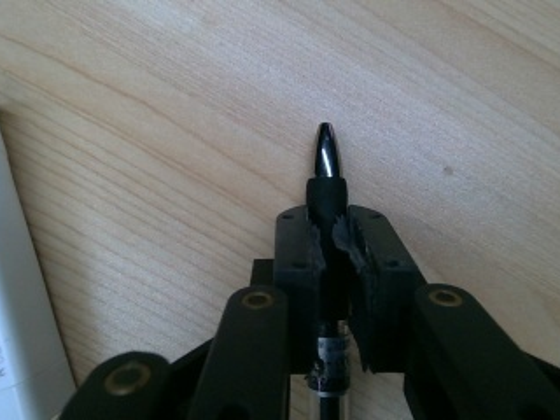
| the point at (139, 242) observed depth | 11.3 centimetres |
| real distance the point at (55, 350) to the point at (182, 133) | 6.9 centimetres |
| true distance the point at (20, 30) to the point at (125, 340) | 9.9 centimetres |
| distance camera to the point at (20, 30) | 11.8 centimetres |
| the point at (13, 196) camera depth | 10.3 centimetres |
